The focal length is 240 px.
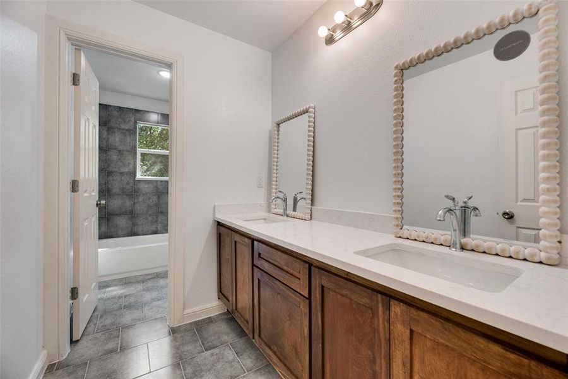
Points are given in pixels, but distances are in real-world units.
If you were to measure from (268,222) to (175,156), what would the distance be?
37.6 inches

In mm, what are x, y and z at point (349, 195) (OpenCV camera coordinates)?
(445, 40, 1600)

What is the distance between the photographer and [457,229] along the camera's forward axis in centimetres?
99

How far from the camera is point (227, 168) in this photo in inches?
86.0

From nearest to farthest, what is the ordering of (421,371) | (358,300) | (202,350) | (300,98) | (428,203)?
(421,371), (358,300), (428,203), (202,350), (300,98)

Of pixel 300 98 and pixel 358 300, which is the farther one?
pixel 300 98

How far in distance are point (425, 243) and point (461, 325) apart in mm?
604

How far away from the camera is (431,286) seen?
0.64m

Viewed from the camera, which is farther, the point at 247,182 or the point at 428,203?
the point at 247,182

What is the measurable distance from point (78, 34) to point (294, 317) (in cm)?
223

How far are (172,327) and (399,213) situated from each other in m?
1.88

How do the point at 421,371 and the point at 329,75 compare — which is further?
the point at 329,75

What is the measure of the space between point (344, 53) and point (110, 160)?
146 inches

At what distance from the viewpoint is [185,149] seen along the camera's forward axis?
1.96m

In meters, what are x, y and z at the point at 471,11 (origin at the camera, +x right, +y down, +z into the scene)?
(0.82, -0.78, 1.04)

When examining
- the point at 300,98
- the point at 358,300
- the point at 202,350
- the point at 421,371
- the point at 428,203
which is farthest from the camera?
the point at 300,98

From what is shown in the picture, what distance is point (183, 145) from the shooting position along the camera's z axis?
194 centimetres

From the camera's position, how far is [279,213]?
217 centimetres

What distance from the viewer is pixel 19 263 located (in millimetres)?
1187

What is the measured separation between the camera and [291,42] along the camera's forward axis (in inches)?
84.8

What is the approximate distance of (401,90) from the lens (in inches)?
50.2

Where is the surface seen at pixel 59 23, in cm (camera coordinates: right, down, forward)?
(-146, -107, 154)

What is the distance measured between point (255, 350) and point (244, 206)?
1.14 meters
